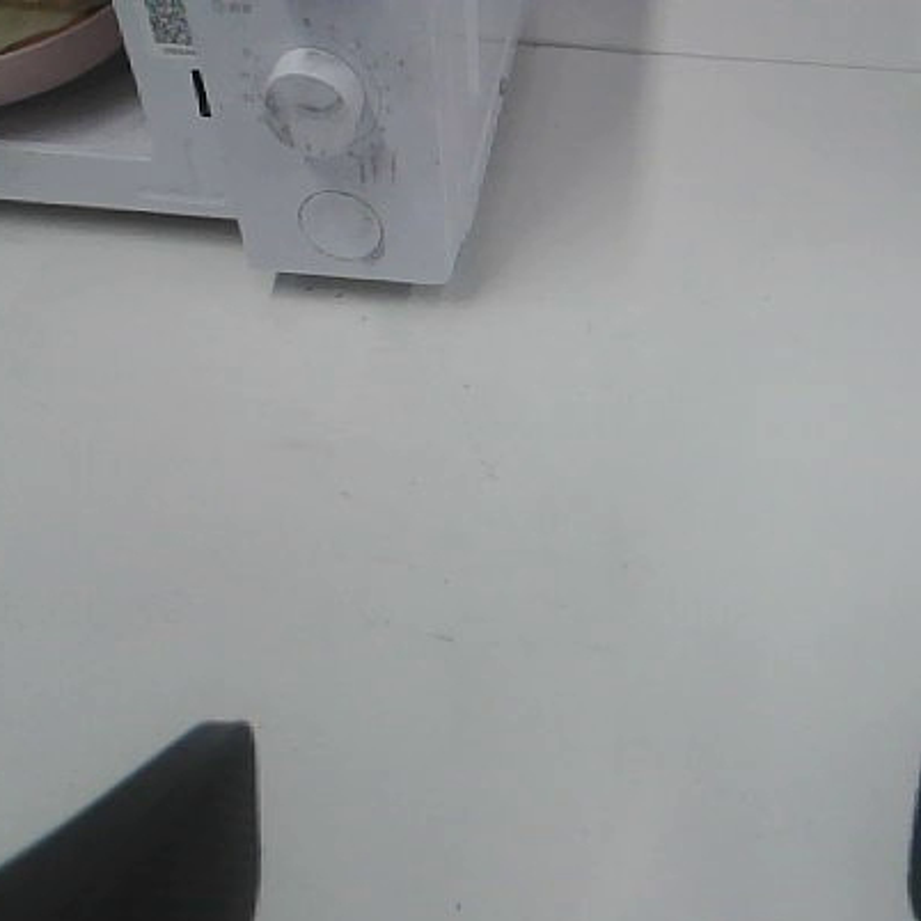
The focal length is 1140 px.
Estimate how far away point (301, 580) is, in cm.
43.4
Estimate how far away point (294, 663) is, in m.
0.411
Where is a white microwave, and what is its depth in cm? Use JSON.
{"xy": [328, 124], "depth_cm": 44.1}
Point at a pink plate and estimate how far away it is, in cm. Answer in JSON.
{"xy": [37, 67], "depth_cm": 52.2}
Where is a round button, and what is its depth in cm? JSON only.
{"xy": [340, 223], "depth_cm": 49.7}
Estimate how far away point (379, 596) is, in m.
0.430
